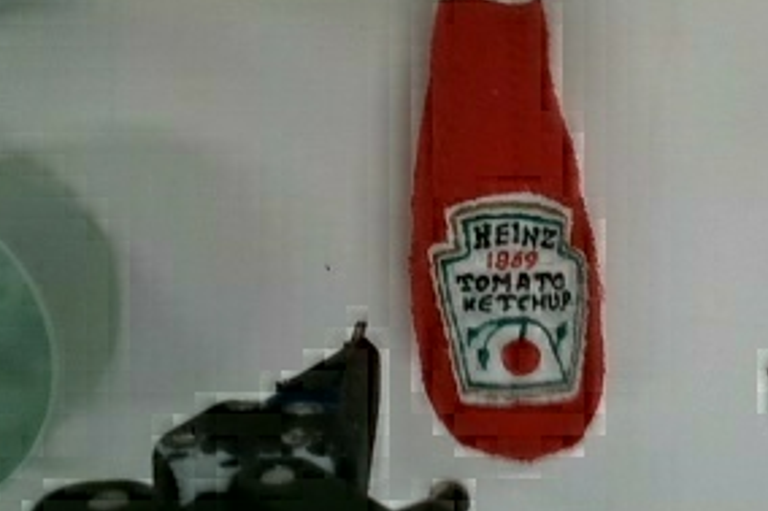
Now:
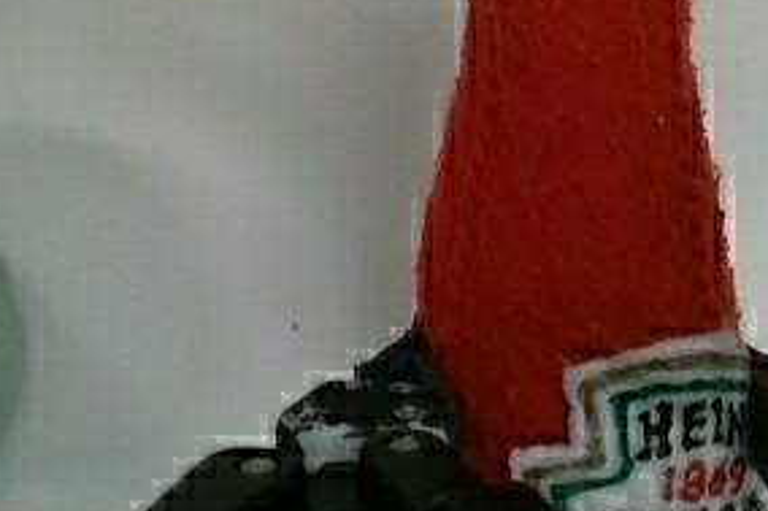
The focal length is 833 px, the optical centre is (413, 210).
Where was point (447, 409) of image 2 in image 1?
on the gripper
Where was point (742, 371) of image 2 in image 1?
moved
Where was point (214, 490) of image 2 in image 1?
on the gripper
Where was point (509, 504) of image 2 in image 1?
on the gripper
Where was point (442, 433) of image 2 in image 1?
on the gripper
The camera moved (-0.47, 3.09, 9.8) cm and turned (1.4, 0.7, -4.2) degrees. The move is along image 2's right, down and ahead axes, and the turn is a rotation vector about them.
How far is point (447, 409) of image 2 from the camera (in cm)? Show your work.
Same point in image 1: it moves with the camera, so can't triangulate
Depth ≈ 12.4 cm
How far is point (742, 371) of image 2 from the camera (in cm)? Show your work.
Same point in image 1: it moved, so can't triangulate
Depth ≈ 13.0 cm
